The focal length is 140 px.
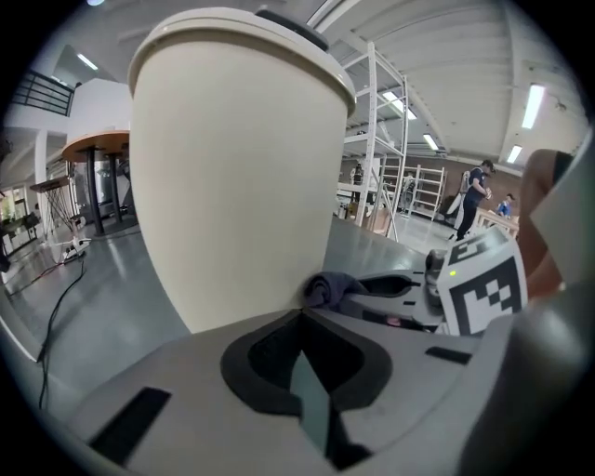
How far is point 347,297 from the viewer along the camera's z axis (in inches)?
6.05

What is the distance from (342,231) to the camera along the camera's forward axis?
37.21 inches

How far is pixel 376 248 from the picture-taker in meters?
0.709

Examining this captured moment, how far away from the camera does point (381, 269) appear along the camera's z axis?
1.723 feet

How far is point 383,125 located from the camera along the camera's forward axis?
42.96 inches

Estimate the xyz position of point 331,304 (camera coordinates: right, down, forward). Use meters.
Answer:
(0.039, 0.078, 0.159)

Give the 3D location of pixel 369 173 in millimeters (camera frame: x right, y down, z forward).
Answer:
(550, -522, 967)

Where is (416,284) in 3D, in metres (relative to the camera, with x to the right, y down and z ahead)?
(0.140, 0.052, 0.133)

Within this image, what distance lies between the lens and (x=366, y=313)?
127 millimetres

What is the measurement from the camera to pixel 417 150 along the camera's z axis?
4098mm

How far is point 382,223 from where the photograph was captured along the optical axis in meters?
1.430

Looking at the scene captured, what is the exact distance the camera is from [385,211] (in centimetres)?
136.2
